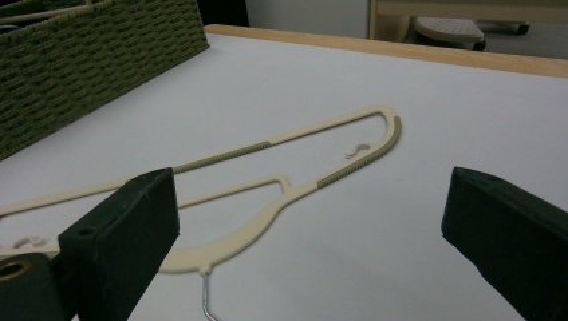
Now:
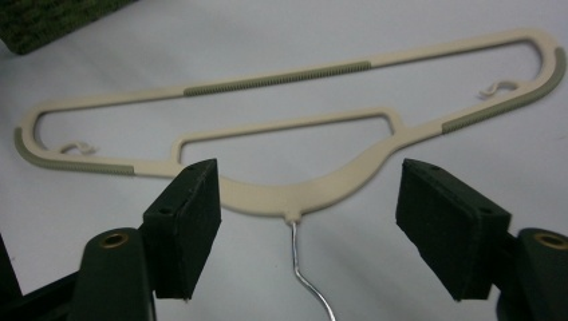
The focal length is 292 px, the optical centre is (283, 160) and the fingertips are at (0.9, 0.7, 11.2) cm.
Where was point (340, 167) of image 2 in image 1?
[243, 225]
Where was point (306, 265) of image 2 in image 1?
[214, 307]
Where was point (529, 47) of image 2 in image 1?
[381, 117]
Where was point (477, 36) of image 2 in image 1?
[346, 113]
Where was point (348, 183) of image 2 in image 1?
[248, 236]
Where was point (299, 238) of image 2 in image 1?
[209, 286]
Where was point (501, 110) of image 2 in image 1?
[359, 165]
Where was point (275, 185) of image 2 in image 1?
[193, 246]
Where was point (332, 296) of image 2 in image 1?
out of view
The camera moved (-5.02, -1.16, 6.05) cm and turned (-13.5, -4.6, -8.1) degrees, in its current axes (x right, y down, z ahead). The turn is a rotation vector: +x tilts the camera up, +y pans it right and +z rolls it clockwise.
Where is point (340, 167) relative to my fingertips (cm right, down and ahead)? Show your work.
Same point in image 1: (243, 225)
Lens distortion: small
With the camera's turn undone = (243, 225) rotated by (13.5, 4.6, 8.1) degrees = (264, 151)
Parallax in x = 264 - 340 = -76 px
Pixels from centre = 264 - 283 = -19 px
Depth = (focal length * move right - pixels from centre * move ahead) / parallax = (292 * (-5.02) - (-19) * 6.05) / (-76) = (-1465.84 - (-114.95)) / (-76) = -1350.89 / (-76) = 17.8 cm
Right of the camera = (x - centre x) * depth / focal length = (340 - 283) * 17.8 / 292 = 3.5 cm
Down from the camera = (y - centre y) * depth / focal length = (167 - 160) * 17.8 / 292 = 0.4 cm
Offset = (right, down, depth) - fingertips = (3.5, 0.4, 17.8) - (0.9, 0.7, 11.2) = (2.6, -0.3, 6.6) cm
Would the fingertips close on that exact spot? no
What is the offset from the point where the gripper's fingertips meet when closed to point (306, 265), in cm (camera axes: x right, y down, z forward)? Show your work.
Same point in image 1: (214, 307)
Lens distortion: small
With the camera's turn undone = (214, 307) rotated by (13.5, 4.6, 8.1) degrees = (229, 219)
Parallax in x = 229 - 306 = -77 px
Pixels from centre = 229 - 283 = -54 px
Depth = (focal length * move right - pixels from centre * move ahead) / parallax = (292 * (-5.02) - (-54) * 6.05) / (-77) = (-1465.84 - (-326.7)) / (-77) = -1139.14 / (-77) = 14.8 cm
Right of the camera = (x - centre x) * depth / focal length = (306 - 283) * 14.8 / 292 = 1.2 cm
Down from the camera = (y - centre y) * depth / focal length = (265 - 160) * 14.8 / 292 = 5.3 cm
Offset = (right, down, depth) - fingertips = (1.2, 5.3, 14.8) - (0.9, 0.7, 11.2) = (0.3, 4.6, 3.6) cm
Would the fingertips close on that exact spot? no
